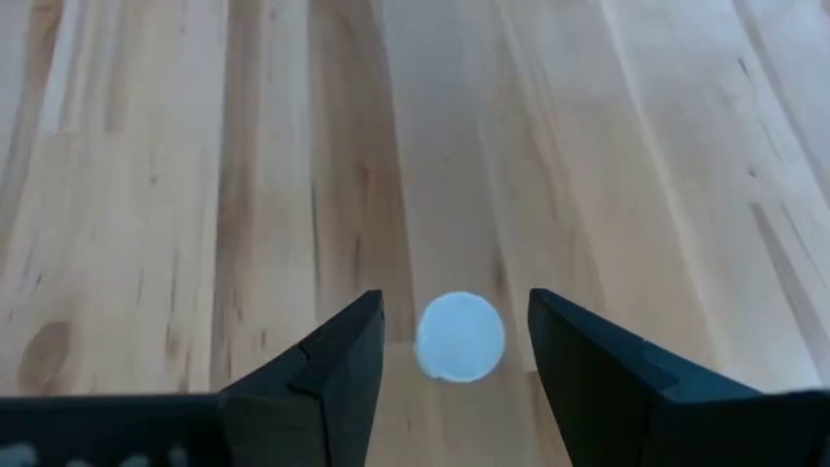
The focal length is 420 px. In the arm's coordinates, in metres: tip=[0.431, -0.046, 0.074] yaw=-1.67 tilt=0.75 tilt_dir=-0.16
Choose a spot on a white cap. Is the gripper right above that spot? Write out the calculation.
White cap: at (459, 335)
Going straight down, the gripper lands at: (456, 318)
Gap right in the picture ≈ 0.000 m
Gap up in the picture ≈ -0.005 m
Picture right, in the arm's axes = (cos(yaw), sin(yaw)) = (cos(-1.67), sin(-1.67)) = (-0.099, -0.995)
Picture up, in the arm's axes = (-sin(yaw), cos(yaw)) = (0.995, -0.099)
Move = gap right * picture right + gap up * picture up = 0.000 * (-0.099, -0.995) + (-0.005) * (0.995, -0.099) = (-0.005, 0.000) m
Target = tip + move = (0.431, -0.046) + (-0.005, 0.000) = (0.426, -0.046) m
Length of the move = sqrt((-0.005)^2 + 0.000^2) = 0.005 m
Lined up (within 0.02 m)? 0.005 < 0.02, so yes
